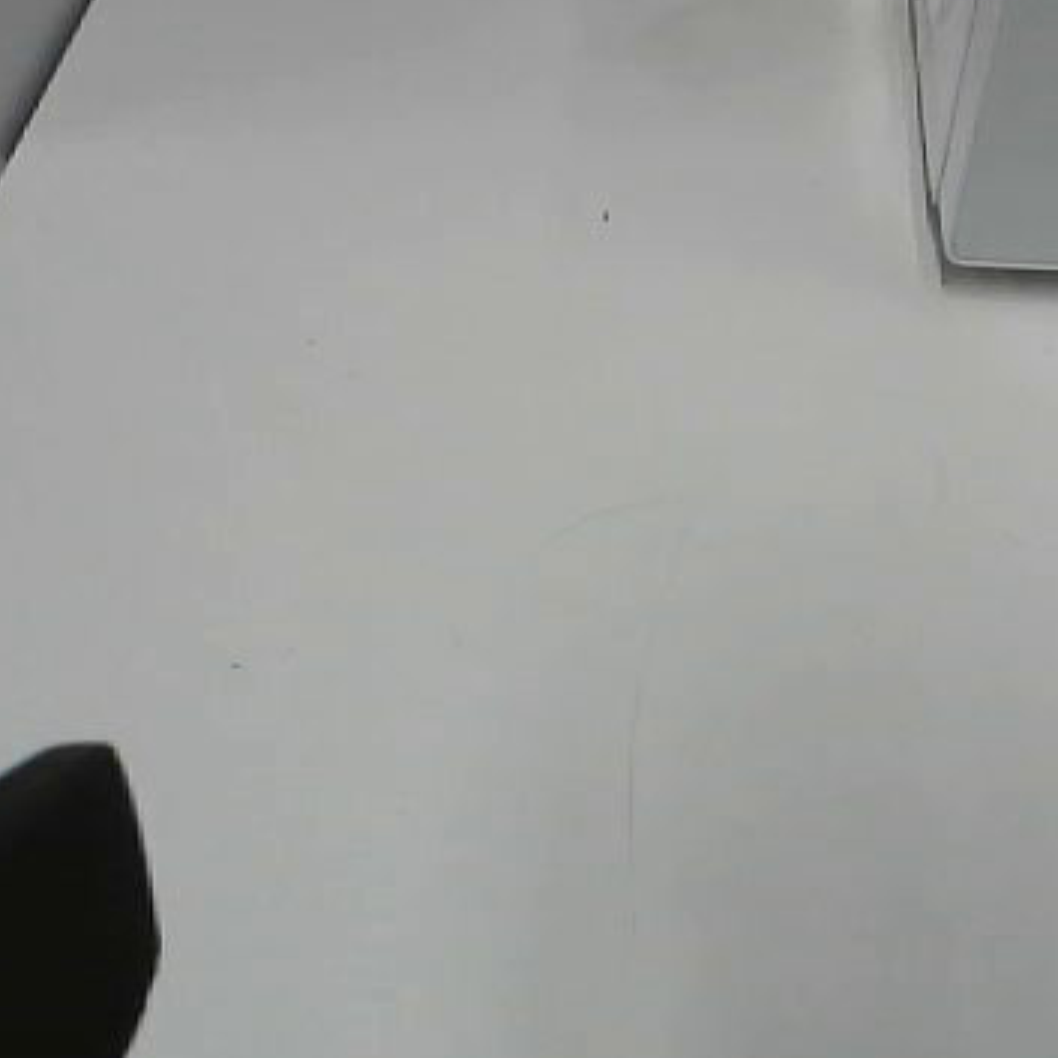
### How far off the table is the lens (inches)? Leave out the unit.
14.6

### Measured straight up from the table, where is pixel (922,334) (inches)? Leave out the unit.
0.0

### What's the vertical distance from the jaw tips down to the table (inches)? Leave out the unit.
10.1

